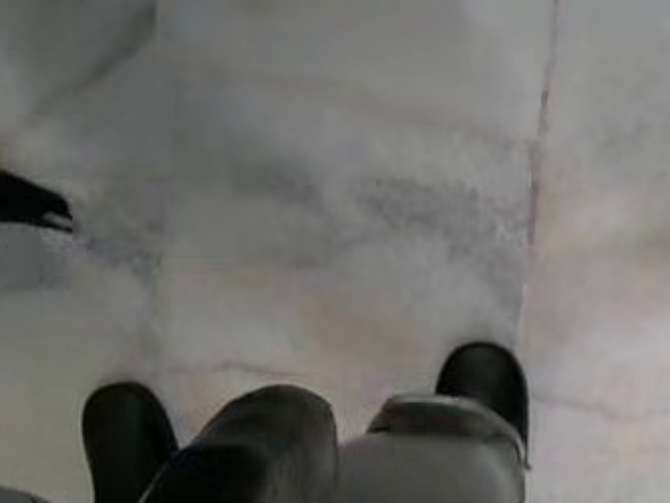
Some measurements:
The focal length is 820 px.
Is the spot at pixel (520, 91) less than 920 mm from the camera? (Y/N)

Y.

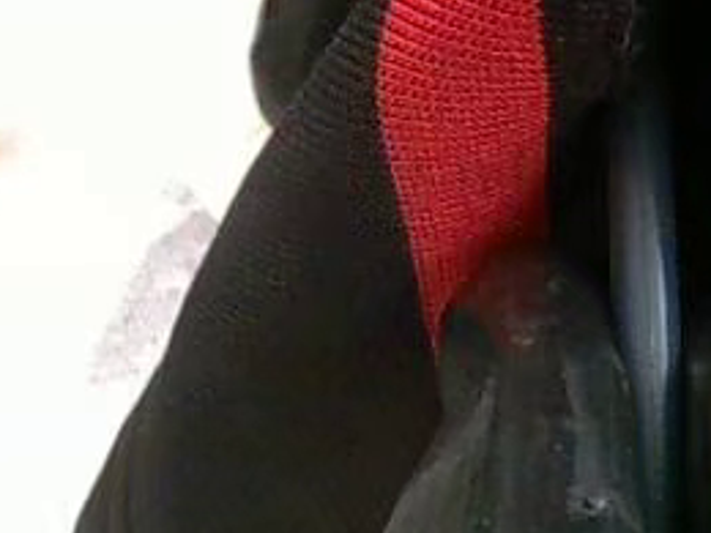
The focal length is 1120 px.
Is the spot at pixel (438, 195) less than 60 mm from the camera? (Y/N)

N.

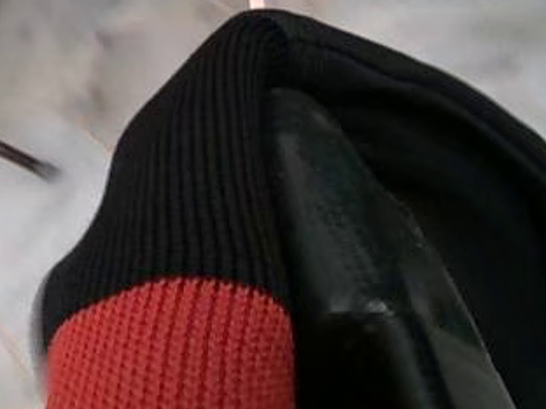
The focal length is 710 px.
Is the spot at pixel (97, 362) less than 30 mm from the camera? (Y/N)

N.

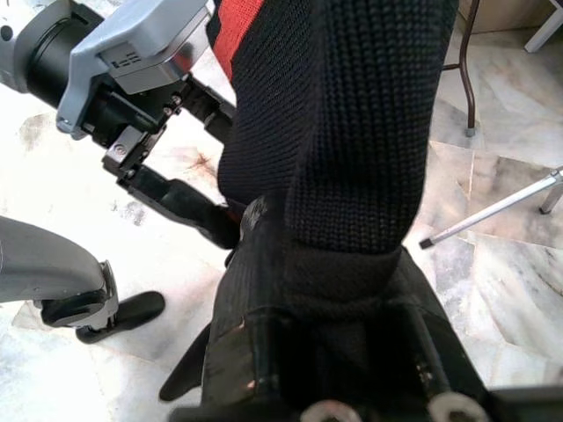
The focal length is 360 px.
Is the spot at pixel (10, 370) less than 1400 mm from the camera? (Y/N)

Y.

